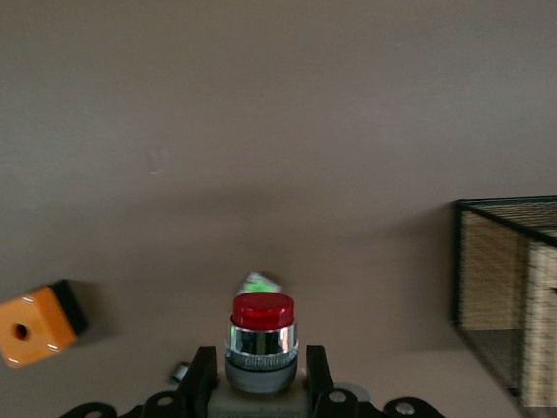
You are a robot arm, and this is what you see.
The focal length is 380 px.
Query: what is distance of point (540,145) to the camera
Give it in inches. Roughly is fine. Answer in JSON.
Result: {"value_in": 17}
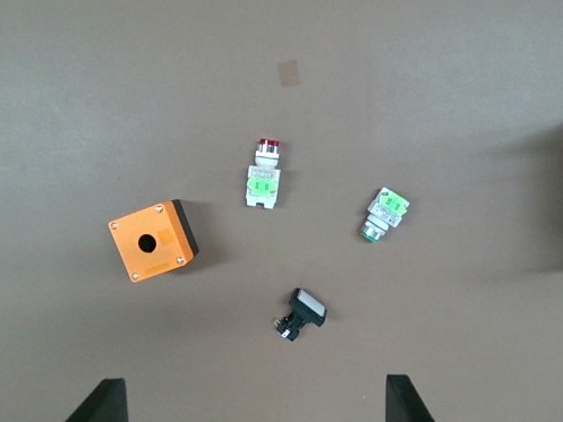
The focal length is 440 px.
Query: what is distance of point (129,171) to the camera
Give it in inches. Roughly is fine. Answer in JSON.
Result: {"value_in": 22}
